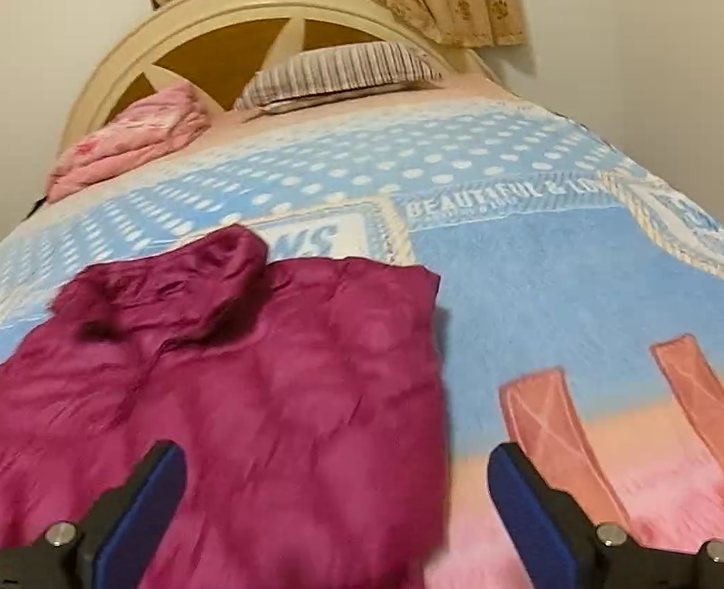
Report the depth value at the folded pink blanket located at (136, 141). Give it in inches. 45.4 in.
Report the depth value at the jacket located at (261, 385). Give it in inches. 9.6 in.
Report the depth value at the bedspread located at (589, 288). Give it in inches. 12.5 in.
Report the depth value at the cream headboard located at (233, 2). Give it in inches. 50.5 in.
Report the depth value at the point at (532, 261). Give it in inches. 14.2 in.
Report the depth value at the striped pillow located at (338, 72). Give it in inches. 47.0 in.
